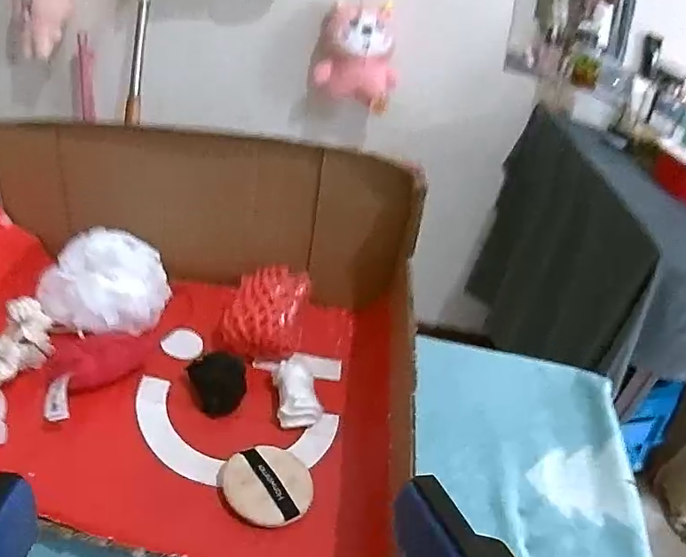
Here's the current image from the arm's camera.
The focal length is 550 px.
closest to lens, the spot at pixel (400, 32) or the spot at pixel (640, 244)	spot at pixel (640, 244)
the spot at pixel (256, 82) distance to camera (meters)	1.23
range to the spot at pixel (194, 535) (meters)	0.27
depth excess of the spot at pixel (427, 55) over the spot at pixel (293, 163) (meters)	0.77
